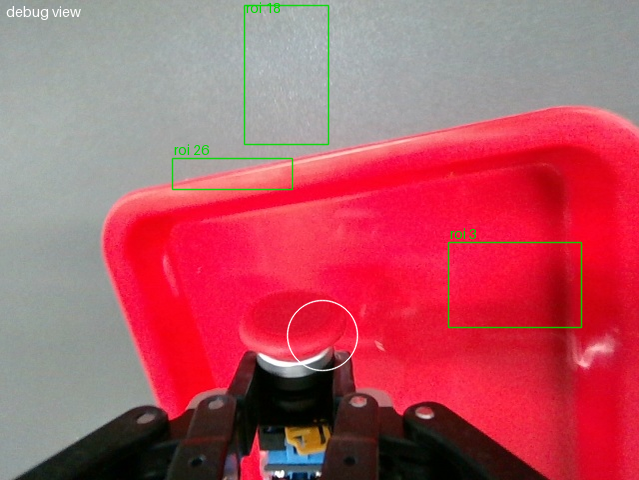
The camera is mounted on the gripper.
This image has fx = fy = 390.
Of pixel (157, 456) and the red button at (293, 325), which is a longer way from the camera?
The red button at (293, 325)
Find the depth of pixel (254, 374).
141 millimetres
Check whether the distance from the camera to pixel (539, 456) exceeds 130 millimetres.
Yes
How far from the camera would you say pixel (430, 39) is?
173 millimetres
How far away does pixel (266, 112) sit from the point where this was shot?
200 millimetres
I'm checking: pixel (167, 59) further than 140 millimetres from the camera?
Yes
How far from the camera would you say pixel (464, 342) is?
213 millimetres
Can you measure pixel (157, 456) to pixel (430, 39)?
190 millimetres
